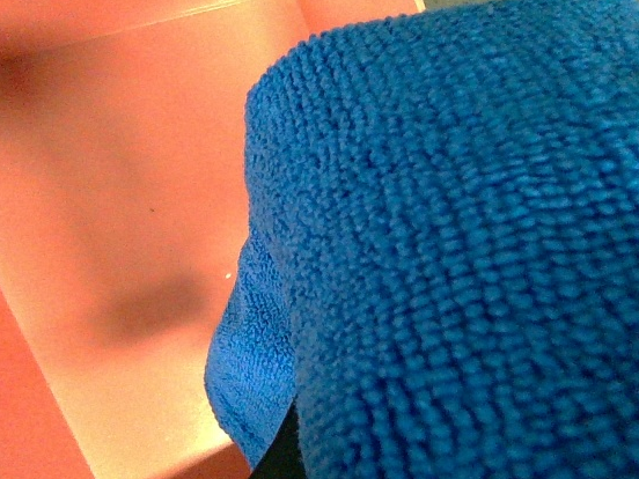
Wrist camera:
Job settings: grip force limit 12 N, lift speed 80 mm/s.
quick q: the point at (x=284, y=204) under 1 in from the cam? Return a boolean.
False
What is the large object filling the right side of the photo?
A blue towel
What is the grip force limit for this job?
12 N
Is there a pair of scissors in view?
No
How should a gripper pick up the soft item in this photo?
Pinch a fold firmly and lift slowly so it doesn't snag or slip.
